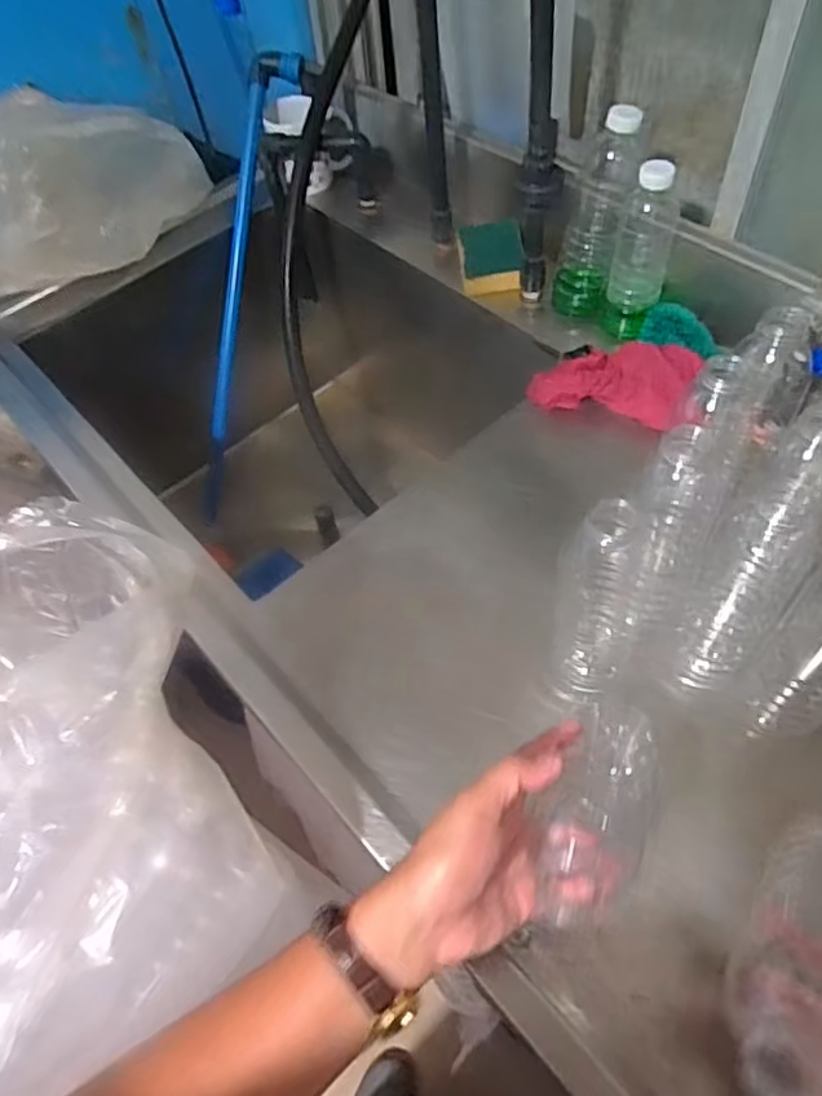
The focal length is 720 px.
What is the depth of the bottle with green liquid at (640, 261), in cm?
73.5
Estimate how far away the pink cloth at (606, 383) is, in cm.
72.1
